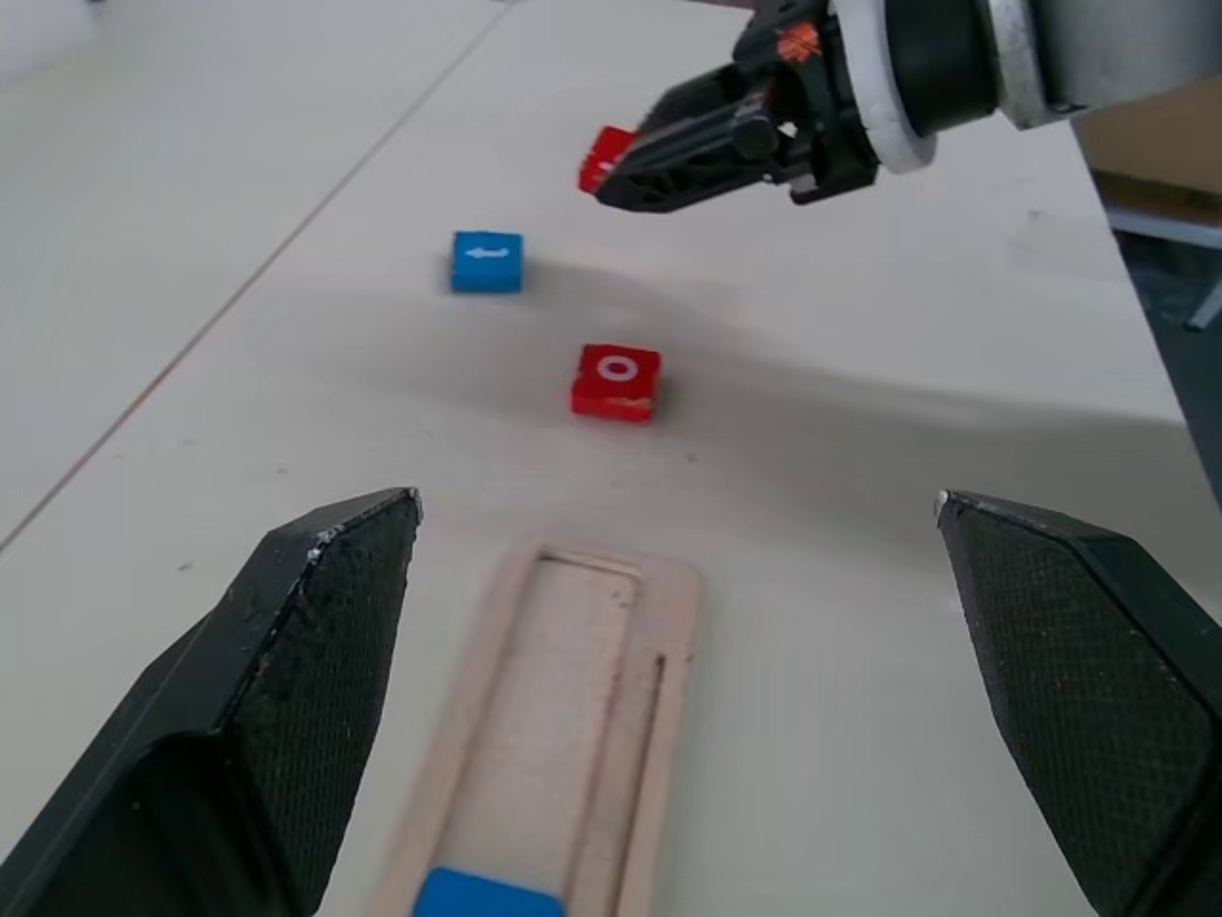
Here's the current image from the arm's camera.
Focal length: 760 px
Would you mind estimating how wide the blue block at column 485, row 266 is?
0.028 m
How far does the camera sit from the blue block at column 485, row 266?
0.312 m
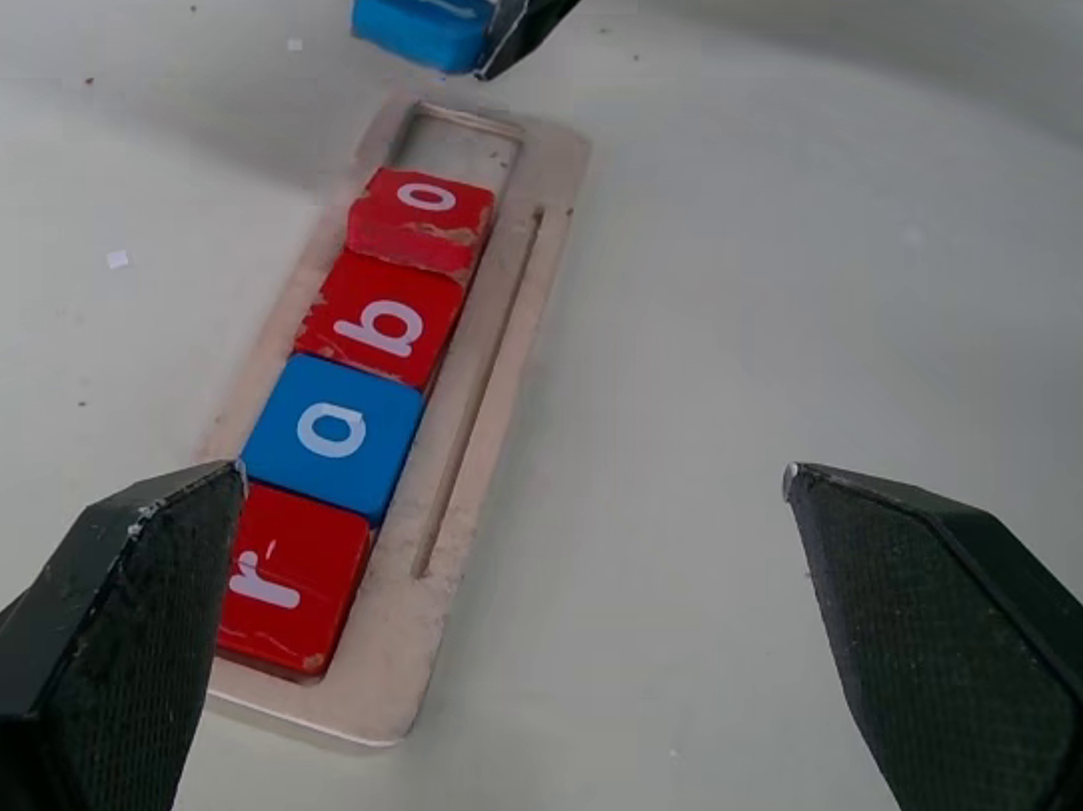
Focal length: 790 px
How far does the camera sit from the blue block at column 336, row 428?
0.168 m
